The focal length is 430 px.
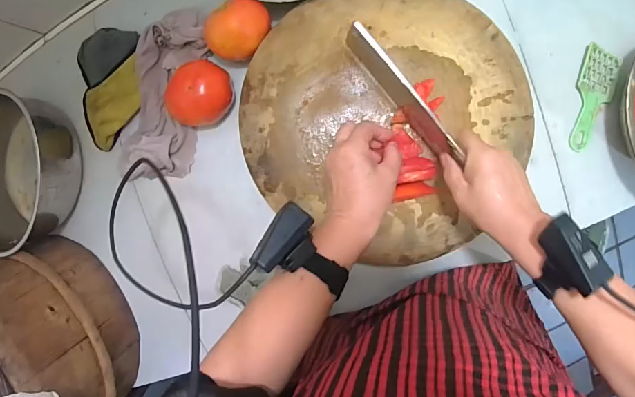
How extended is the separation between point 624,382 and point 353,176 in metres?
0.33

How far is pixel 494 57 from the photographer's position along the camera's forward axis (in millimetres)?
486

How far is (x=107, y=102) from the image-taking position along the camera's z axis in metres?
0.58

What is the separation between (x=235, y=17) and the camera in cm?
49.3

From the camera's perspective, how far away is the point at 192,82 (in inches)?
20.28

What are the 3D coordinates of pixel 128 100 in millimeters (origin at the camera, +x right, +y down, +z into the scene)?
(-286, -142, 575)

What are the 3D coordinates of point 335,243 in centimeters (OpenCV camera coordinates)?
(1.8, 4.5, 42.9)

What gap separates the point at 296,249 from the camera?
15.55 inches

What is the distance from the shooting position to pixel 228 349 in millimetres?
356

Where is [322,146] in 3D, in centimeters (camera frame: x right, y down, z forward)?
(0.6, -6.3, 52.4)

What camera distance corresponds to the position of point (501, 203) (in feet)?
1.20

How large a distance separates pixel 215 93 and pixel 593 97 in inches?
21.21

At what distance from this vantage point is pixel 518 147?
495 millimetres

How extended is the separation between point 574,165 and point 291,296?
0.45 meters

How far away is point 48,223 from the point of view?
553 millimetres
